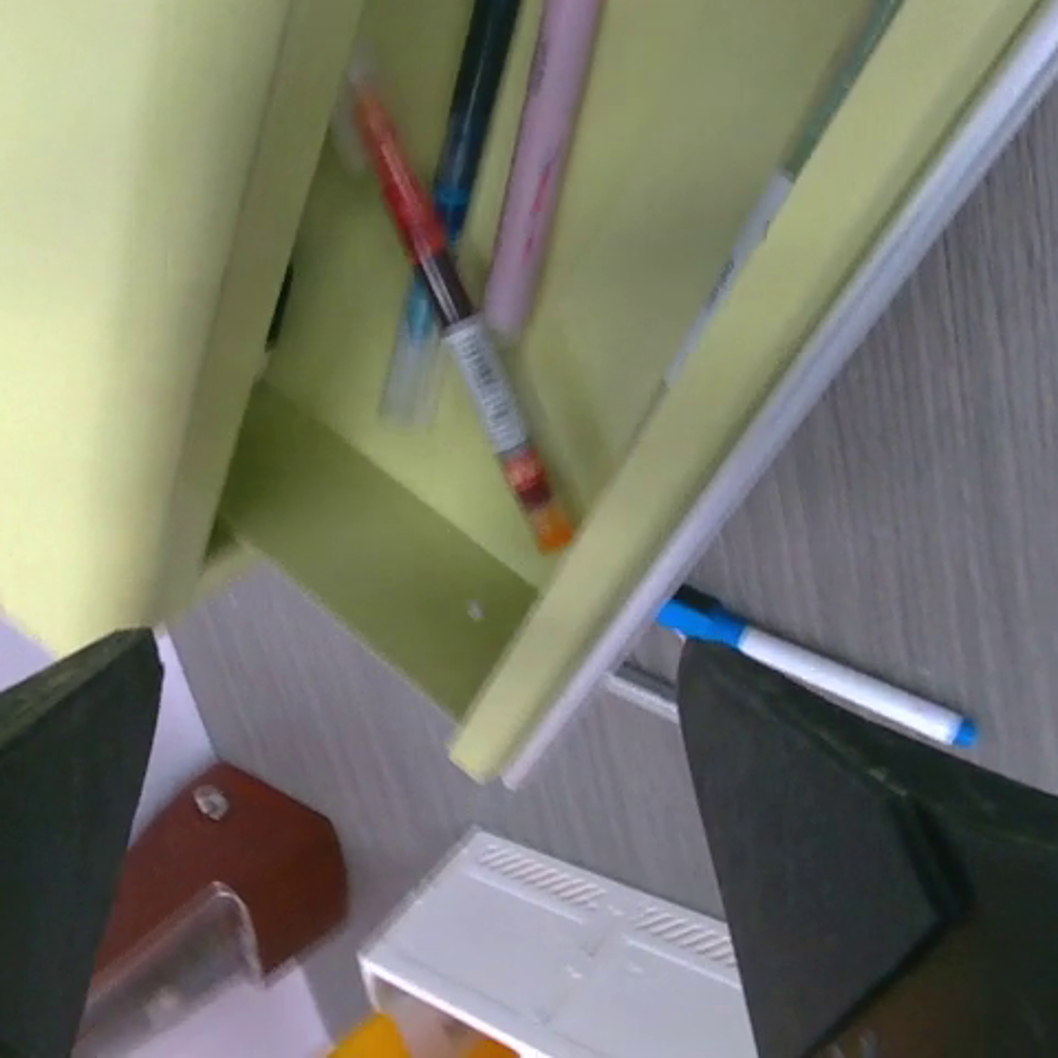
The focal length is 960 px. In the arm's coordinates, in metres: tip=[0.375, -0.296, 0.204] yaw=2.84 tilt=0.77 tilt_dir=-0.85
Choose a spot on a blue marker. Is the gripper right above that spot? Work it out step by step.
Blue marker: at (695, 616)
Where the gripper would land: (554, 548)
Error right in the image ≈ -0.020 m (measured in the arm's xy plane; from this camera angle, the point appears right of the landing spot)
Error up in the image ≈ -0.090 m
Image right, in the arm's axes = (cos(yaw), sin(yaw)) = (cos(2.84), sin(2.84)) = (-0.955, 0.297)
Image up, in the arm's axes = (-sin(yaw), cos(yaw)) = (-0.297, -0.955)
Move = error right × image right + error up × image up = -0.020 × (-0.955, 0.297) + (-0.090) × (-0.297, -0.955) = (0.046, 0.080) m
Goal = tip + move = (0.375, -0.296) + (0.046, 0.080) = (0.421, -0.216) m
Distance to move = √(0.046² + 0.080²) = 0.092 m
Lined up (within 0.02 m)? 0.092 ≥ 0.02, so no
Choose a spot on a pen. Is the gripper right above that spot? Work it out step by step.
Pen: at (408, 395)
Where the gripper would land: (554, 548)
Error right in the image ≈ -0.075 m
Error up in the image ≈ -0.002 m
Image right, in the arm's axes = (cos(yaw), sin(yaw)) = (cos(2.84), sin(2.84)) = (-0.955, 0.297)
Image up, in the arm's axes = (-sin(yaw), cos(yaw)) = (-0.297, -0.955)
Move = error right × image right + error up × image up = -0.075 × (-0.955, 0.297) + (-0.002) × (-0.297, -0.955) = (0.072, -0.020) m
Goal = tip + move = (0.375, -0.296) + (0.072, -0.020) = (0.447, -0.316) m
Distance to move = √(0.072² + (-0.020)²) = 0.075 m
Lined up (within 0.02 m)? 0.075 ≥ 0.02, so no
